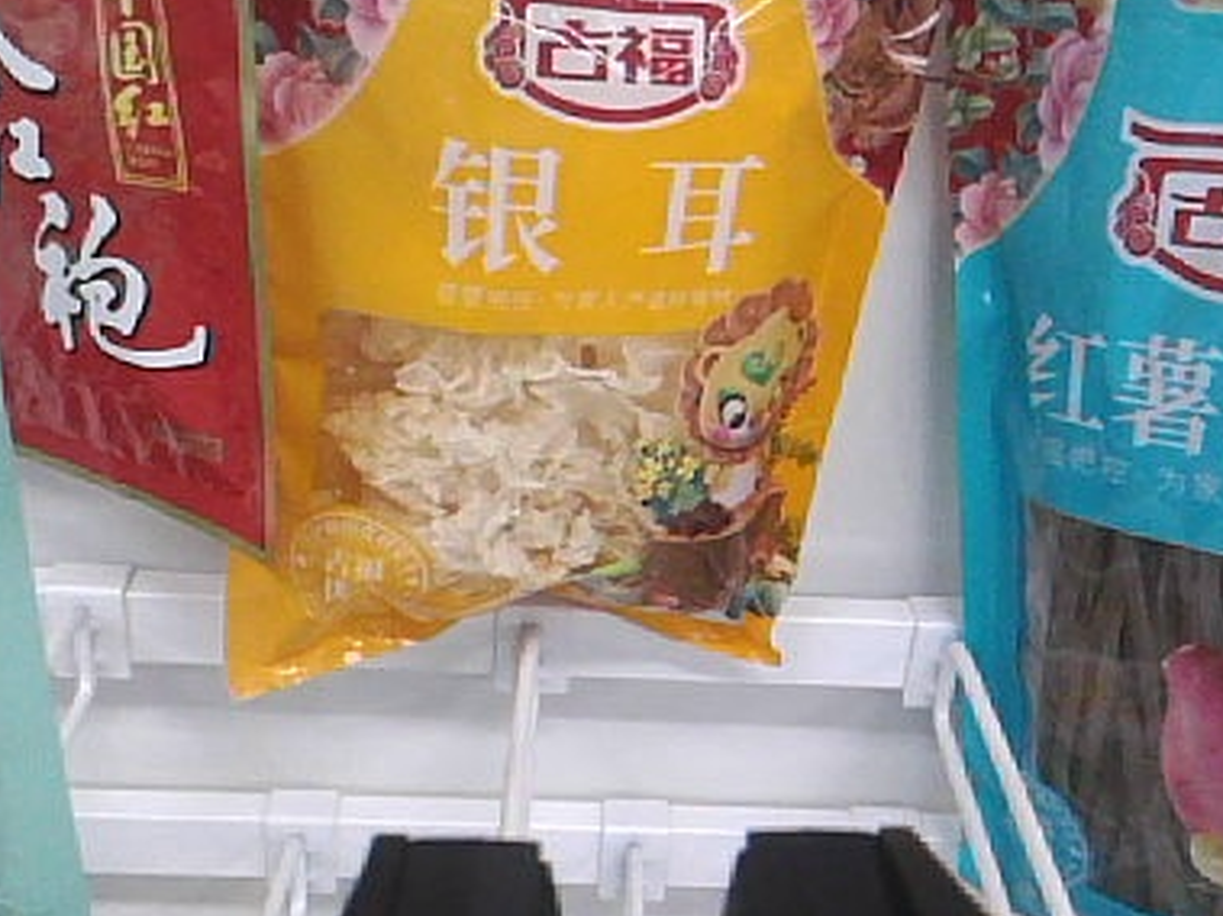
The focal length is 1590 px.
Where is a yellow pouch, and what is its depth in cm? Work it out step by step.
Location: (572, 243)
Opposite edges: (267, 226), (866, 273)
Apparent size = √((866 - 267)² + (273 - 226)²) = 601 px
Real size ≈ 16.8 cm
Distance from the camera = focal length · real size / apparent size = 1590 · 16.8 / 601 = 44.4 cm
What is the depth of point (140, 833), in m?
0.579
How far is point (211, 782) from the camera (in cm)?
59.6
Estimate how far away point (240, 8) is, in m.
0.372
